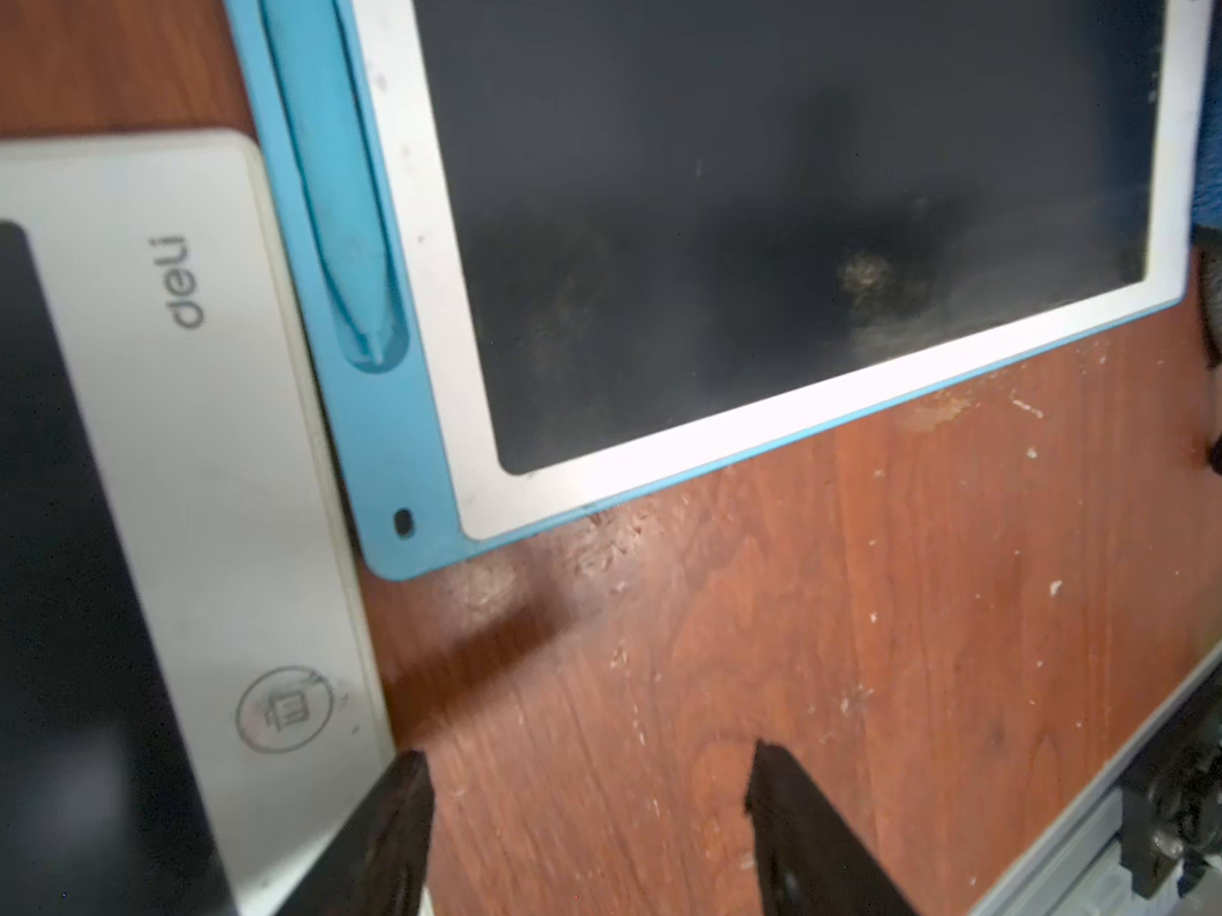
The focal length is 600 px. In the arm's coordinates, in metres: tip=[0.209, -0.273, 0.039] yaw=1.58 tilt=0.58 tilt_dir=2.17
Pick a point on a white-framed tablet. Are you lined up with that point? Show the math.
White-framed tablet: pixel (76, 711)
Where the gripper would land: (537, 688)
Offset right in the image ≈ -0.068 m
Offset up in the image ≈ 0.017 m, after correcting for the viewing angle (in raw pixels, the point is below the landing spot)
Image right, in the arm's axes = (cos(yaw), sin(yaw)) = (cos(1.58), sin(1.58)) = (-0.009, 1.000)
Image up, in the arm's axes = (-sin(yaw), cos(yaw)) = (-1.000, -0.009)
Move = offset right * image right + offset up * image up = -0.068 * (-0.009, 1.000) + 0.017 * (-1.000, -0.009) = (-0.016, -0.068) m
Goal = tip + move = (0.209, -0.273) + (-0.016, -0.068) = (0.193, -0.341) m
Length of the move = sqrt((-0.016)^2 + (-0.068)^2) = 0.070 m
Lined up (within 0.02 m)? 0.070 >= 0.02, so no
